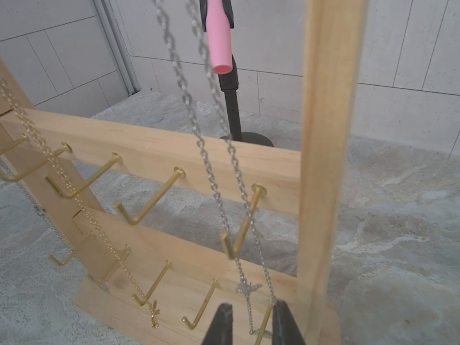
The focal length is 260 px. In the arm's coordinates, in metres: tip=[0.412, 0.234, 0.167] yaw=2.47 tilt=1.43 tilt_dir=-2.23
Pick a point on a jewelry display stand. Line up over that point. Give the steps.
Jewelry display stand: pixel (326, 118)
Going straight down, the gripper lands: below the image
Error right in the image ~ 0.026 m
Error up in the image ~ 0.013 m
Image right, in the arm's axes = (cos(yaw), sin(yaw)) = (cos(2.47), sin(2.47)) = (-0.783, 0.622)
Image up, in the arm's axes = (-sin(yaw), cos(yaw)) = (-0.622, -0.783)
Move = error right * image right + error up * image up = 0.026 * (-0.783, 0.622) + 0.013 * (-0.622, -0.783) = (-0.028, 0.006) m
New position = tip + move = (0.412, 0.234) + (-0.028, 0.006) = (0.384, 0.240) m
Length of the move = sqrt((-0.028)**2 + 0.006**2) = 0.029 m
Lined up before the move (within 0.02 m)? 0.029 >= 0.02, so no
